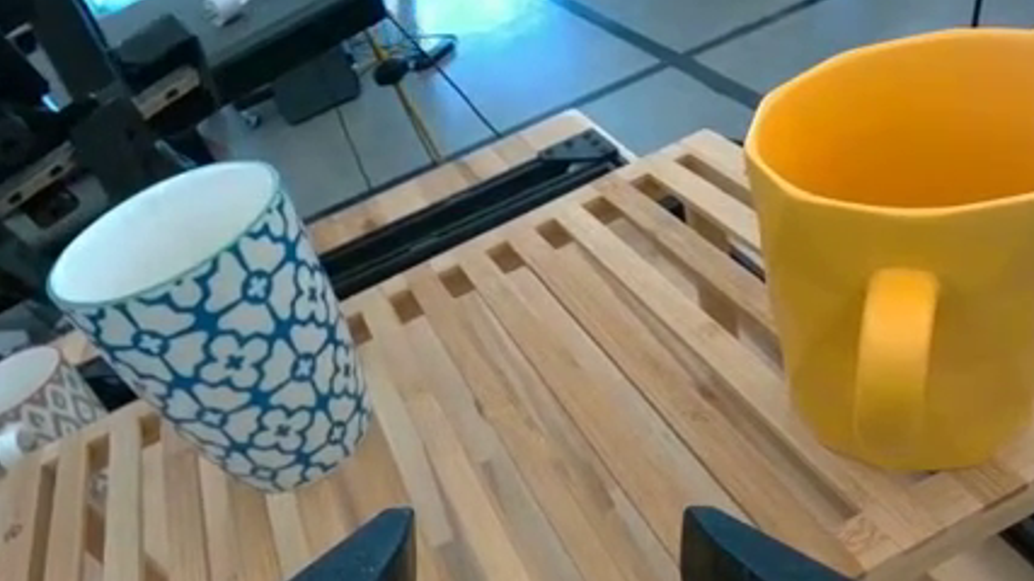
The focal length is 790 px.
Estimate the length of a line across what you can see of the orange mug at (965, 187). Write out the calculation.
Physical size ≈ 11.8 cm
Edge pixels: (938, 33), (1011, 447)
Apparent size = √((1011 - 938)² + (447 - 33)²) = 420 px
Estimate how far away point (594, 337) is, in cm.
32.0
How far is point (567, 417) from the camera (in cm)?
29.6
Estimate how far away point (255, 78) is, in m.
0.961
